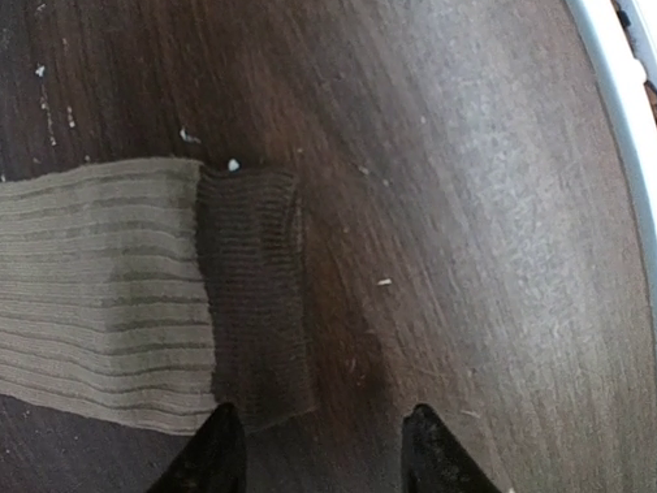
The hand-frame displacement from the fingertips to the tan-brown sock at column 51, row 290 is 9cm left, 1cm up and 3cm forward.
